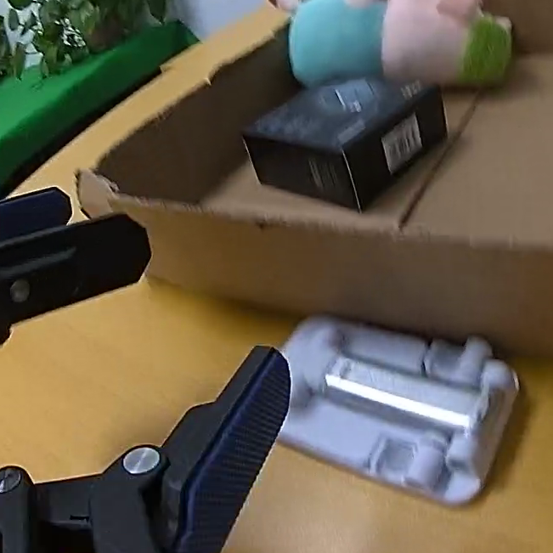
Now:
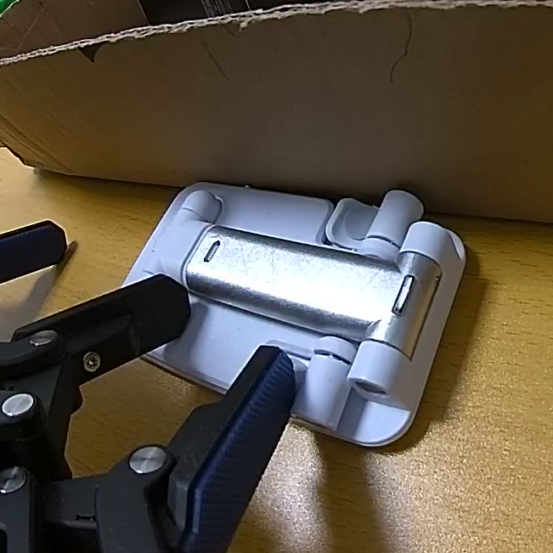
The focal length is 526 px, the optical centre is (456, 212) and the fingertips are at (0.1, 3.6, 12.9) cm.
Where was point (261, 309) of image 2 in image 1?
[381, 413]
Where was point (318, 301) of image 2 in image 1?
[423, 410]
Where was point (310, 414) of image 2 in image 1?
[415, 482]
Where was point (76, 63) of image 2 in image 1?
[243, 227]
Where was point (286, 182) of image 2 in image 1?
[390, 321]
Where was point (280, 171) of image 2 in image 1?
[385, 313]
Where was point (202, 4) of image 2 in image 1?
[310, 168]
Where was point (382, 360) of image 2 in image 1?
[466, 448]
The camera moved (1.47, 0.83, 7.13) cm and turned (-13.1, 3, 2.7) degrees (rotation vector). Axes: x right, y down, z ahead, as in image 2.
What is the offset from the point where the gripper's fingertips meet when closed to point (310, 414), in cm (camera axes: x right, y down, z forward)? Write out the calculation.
In image 1: (415, 482)
Lens distortion: too large to triangulate
Depth by eye ≈ 11.0 cm
Right of the camera ≈ -3.3 cm
Down from the camera ≈ 4.6 cm
From the fingertips = (right, down, depth) - fingertips = (-3.3, 4.6, 11.0) - (0.1, 3.6, 12.9) = (-3.4, 1.0, -1.9) cm
Would the fingertips close on that exact spot? maybe
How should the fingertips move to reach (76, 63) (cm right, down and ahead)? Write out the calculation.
In image 1: (243, 227)
Lens distortion: too large to triangulate
Depth by eye ≈ 11.5 cm
Right of the camera ≈ -10.7 cm
Down from the camera ≈ -4.2 cm
From the fingertips = (right, down, depth) - fingertips = (-10.7, -4.2, 11.5) - (0.1, 3.6, 12.9) = (-10.8, -7.8, -1.4) cm
Would the fingertips close on that exact spot? no
